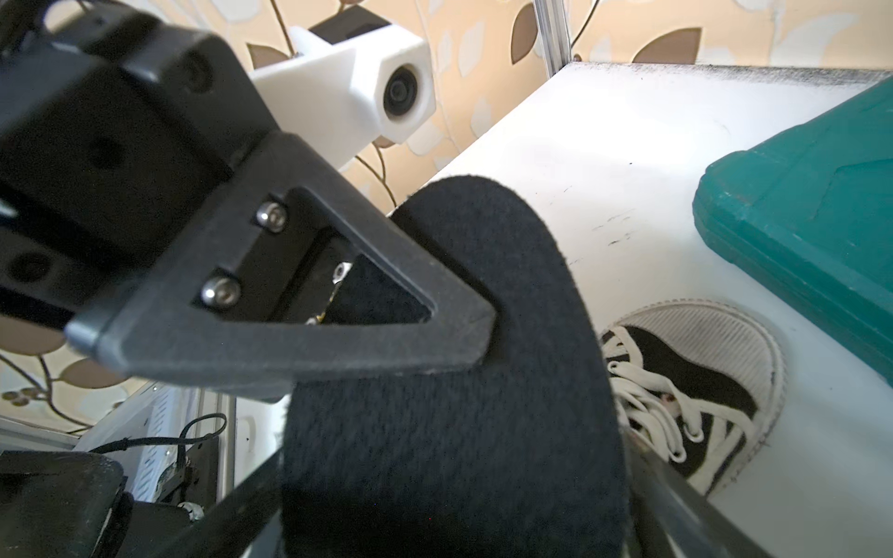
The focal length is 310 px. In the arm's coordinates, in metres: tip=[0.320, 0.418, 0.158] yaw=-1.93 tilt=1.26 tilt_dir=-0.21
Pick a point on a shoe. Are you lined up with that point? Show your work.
Shoe: pixel (696, 363)
Where the gripper would land if it went straight down: (553, 527)
Offset right in the picture ≈ 0.103 m
Offset up in the picture ≈ 0.063 m
Picture right, in the arm's axes = (cos(yaw), sin(yaw)) = (cos(-1.93), sin(-1.93)) = (-0.352, -0.936)
Picture up, in the arm's axes = (-sin(yaw), cos(yaw)) = (0.936, -0.352)
Move = offset right · picture right + offset up · picture up = 0.103 · (-0.352, -0.936) + 0.063 · (0.936, -0.352) = (0.023, -0.119) m
Goal = tip + move = (0.320, 0.418) + (0.023, -0.119) = (0.343, 0.299) m
Length of the move = √(0.023² + (-0.119)²) = 0.121 m
Lined up (within 0.02 m)? 0.121 ≥ 0.02, so no
